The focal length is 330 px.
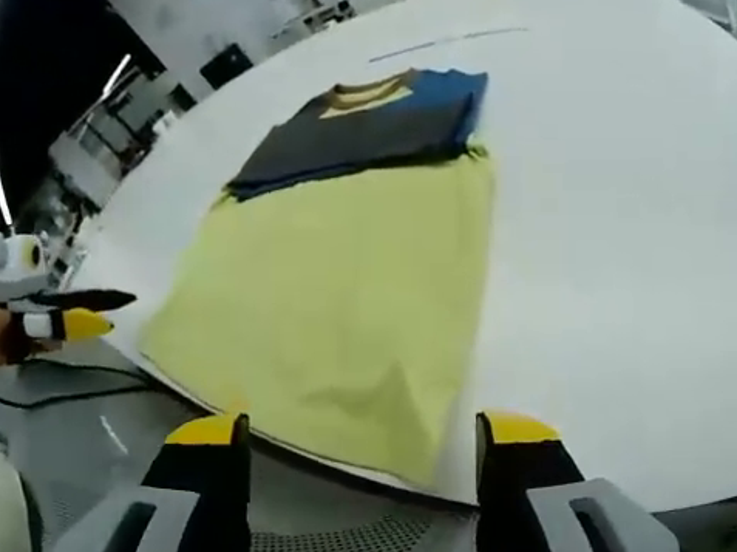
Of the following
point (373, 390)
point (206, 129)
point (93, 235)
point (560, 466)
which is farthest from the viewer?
point (93, 235)

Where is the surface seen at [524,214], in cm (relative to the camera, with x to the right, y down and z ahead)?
(10.2, -4.0, 19.5)

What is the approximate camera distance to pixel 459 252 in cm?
20.1

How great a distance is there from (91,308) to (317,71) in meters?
0.61

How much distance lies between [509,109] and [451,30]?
33.2 cm

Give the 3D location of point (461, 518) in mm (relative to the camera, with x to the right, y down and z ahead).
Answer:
(46, 118, 123)

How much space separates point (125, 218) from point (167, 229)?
0.46m

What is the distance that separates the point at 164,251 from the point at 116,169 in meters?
7.69

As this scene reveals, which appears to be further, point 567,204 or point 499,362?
point 567,204

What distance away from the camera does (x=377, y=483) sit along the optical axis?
153 millimetres

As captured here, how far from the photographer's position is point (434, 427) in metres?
0.15

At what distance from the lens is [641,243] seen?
14.4cm

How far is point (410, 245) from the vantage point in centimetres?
22.3

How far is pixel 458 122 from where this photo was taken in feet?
0.86

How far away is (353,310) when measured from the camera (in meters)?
0.21

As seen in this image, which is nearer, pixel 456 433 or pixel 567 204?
pixel 456 433

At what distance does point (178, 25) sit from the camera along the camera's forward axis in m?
1.97

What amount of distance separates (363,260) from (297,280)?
5.9 cm

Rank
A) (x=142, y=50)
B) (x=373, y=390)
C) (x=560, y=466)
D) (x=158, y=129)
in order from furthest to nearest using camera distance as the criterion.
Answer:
(x=142, y=50) → (x=158, y=129) → (x=373, y=390) → (x=560, y=466)

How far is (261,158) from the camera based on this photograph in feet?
1.36

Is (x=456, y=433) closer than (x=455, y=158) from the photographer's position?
Yes

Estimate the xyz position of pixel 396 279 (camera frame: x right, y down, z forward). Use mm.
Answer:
(18, 2, 212)

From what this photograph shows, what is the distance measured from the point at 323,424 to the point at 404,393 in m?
0.05
